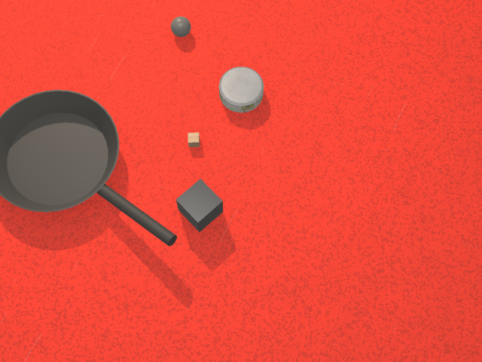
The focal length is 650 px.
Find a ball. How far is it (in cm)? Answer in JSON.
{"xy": [181, 26], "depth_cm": 126.7}
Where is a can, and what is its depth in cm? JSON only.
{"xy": [241, 89], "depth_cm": 121.9}
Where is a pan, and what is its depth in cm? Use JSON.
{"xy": [62, 156], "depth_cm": 119.8}
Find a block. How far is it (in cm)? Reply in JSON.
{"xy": [193, 139], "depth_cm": 119.5}
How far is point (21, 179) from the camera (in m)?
1.180
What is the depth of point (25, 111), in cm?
120.8
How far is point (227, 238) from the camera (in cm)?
114.8
